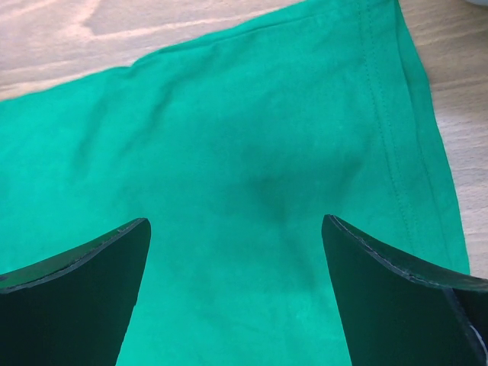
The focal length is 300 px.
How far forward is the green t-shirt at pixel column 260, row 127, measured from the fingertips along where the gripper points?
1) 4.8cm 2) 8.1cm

2

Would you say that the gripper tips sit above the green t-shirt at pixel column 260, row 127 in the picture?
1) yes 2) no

2

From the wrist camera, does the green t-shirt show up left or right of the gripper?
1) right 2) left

1

